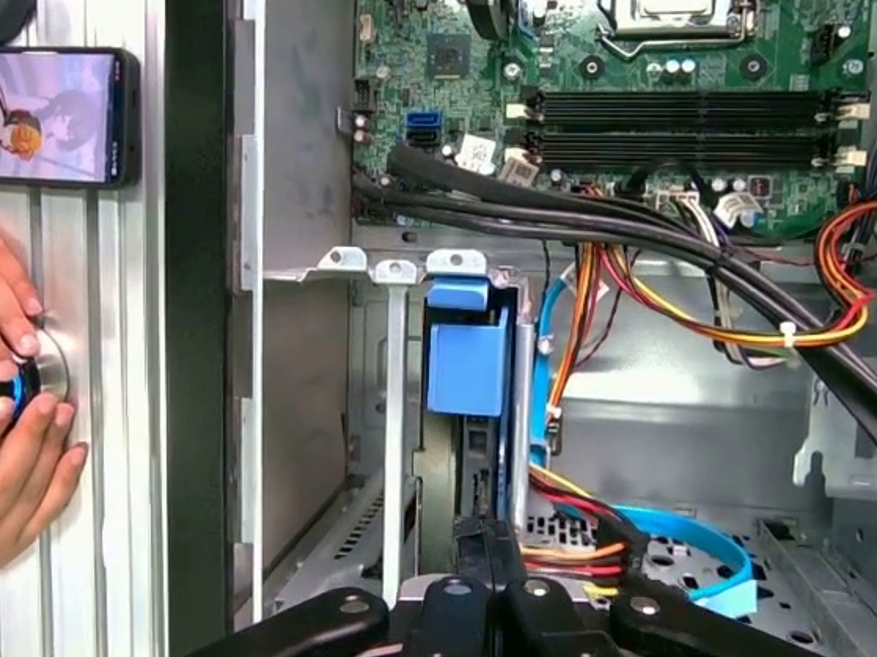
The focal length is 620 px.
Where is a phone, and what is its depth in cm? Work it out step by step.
Pixel: (43, 117)
Edges: (42, 47), (42, 184)
Span in the image = 184 - 47 = 137 px
True span ≈ 7.9 cm
Distance from the camera = focal length * true span / span in the image = 620 * 7.9 / 137 = 35.8 cm
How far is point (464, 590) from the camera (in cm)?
11.4
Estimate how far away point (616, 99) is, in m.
0.301
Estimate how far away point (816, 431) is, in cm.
26.0
